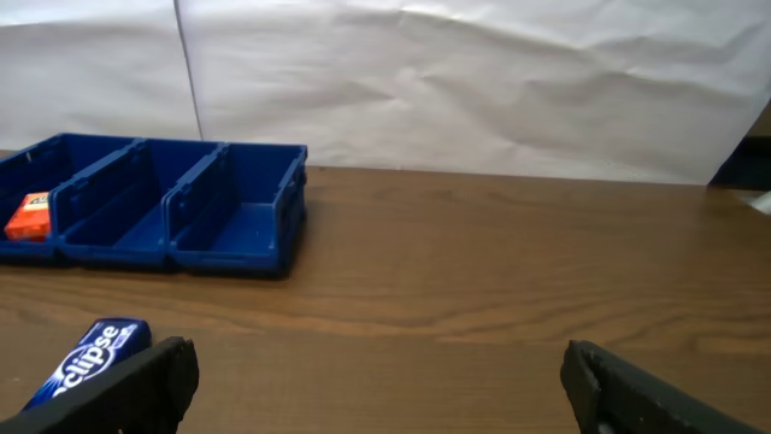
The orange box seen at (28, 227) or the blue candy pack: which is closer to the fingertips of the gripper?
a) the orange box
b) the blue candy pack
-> b
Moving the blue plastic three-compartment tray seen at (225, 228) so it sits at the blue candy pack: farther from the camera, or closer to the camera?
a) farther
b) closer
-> b
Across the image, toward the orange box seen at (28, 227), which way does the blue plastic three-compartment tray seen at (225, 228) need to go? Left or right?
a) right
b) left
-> b
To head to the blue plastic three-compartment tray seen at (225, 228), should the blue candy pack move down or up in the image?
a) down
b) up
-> b
